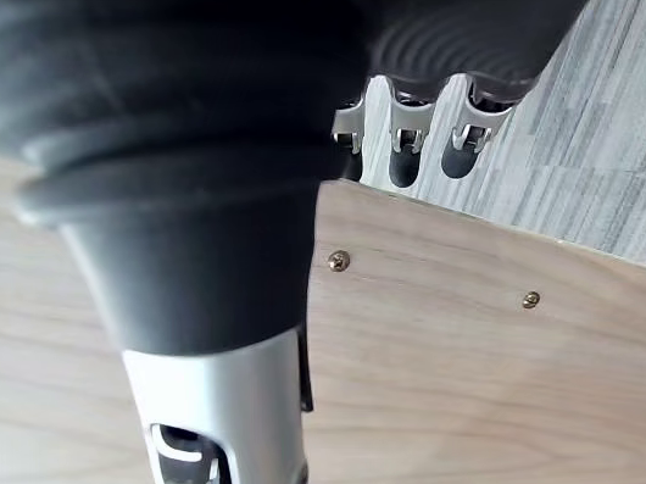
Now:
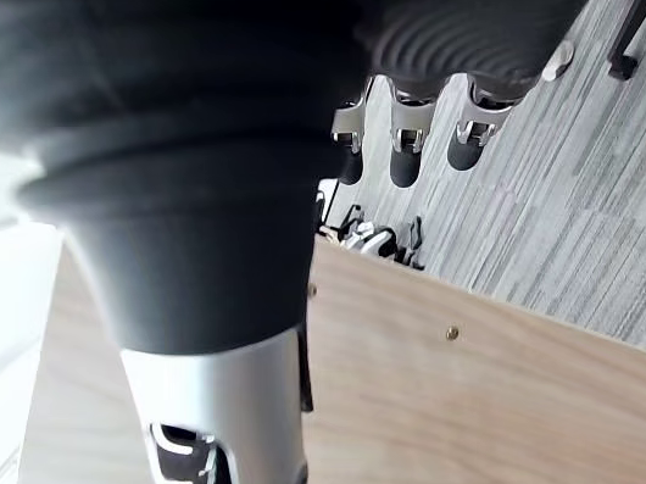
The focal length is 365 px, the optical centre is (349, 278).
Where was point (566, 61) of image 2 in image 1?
hidden
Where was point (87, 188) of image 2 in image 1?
on the gripper
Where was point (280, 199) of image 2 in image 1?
on the gripper
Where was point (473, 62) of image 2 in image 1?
on the gripper
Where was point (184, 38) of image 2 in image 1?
on the gripper
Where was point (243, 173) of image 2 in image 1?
on the gripper
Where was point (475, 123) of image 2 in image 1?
on the gripper
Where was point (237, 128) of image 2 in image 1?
on the gripper
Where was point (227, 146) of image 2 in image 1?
on the gripper
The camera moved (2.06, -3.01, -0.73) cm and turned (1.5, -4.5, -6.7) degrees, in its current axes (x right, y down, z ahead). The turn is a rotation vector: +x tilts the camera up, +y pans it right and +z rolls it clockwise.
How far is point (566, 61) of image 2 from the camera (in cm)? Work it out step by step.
Match in image 1: hidden, so can't triangulate
Depth ≈ 119.2 cm
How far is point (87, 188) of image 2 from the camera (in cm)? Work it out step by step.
Match in image 1: it moves with the camera, so can't triangulate
Depth ≈ 5.1 cm
